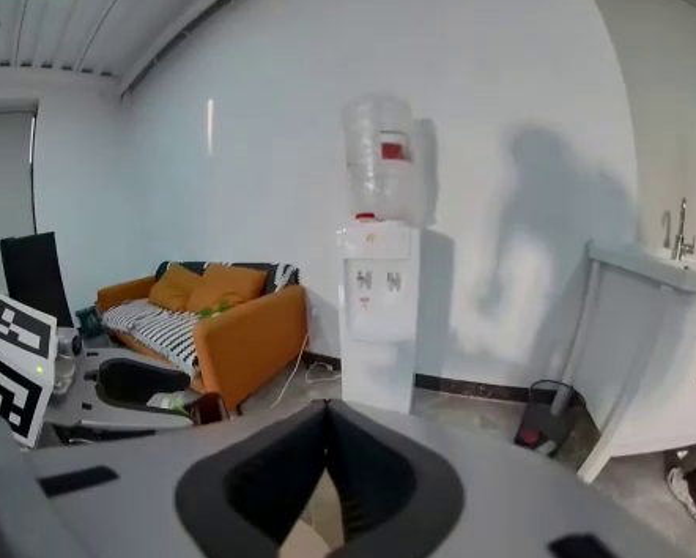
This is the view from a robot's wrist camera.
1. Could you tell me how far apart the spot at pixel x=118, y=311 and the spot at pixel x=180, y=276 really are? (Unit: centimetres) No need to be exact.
61 cm
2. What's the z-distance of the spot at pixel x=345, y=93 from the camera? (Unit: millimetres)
1044 mm
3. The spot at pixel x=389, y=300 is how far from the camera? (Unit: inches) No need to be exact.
34 in
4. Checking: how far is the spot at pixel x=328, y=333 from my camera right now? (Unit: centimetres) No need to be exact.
141 cm
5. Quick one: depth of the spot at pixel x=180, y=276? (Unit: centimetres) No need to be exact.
160 cm
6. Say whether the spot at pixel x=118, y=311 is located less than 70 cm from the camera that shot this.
No
